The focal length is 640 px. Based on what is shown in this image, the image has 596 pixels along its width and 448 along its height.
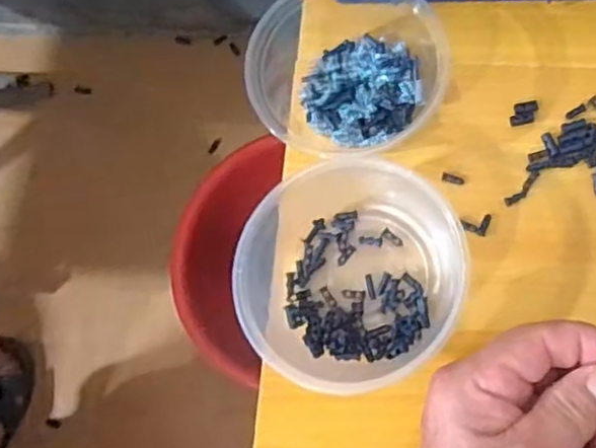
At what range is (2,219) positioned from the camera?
113.6 cm

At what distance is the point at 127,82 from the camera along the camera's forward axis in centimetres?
114.0

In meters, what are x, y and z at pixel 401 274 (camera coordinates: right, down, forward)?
(0.075, 0.035, 0.451)

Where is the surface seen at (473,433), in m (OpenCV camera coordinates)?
(0.069, 0.081, 0.245)

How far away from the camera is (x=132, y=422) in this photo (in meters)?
1.053

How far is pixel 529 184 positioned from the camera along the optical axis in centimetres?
44.2

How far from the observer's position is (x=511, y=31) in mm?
471

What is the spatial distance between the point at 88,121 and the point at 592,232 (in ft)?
2.989

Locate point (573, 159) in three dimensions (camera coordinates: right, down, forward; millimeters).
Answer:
(201, -46, 434)

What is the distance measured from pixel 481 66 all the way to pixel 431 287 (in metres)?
0.173

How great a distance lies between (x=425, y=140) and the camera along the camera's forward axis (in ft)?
1.546

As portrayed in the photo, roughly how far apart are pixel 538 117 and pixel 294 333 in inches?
9.23

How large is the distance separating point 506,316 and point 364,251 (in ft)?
0.361

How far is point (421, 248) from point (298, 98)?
14.9 centimetres

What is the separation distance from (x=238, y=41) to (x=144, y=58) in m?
0.167

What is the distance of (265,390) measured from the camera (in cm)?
46.9

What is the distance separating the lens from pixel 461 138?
1.524ft

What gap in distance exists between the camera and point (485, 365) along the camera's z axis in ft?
0.836
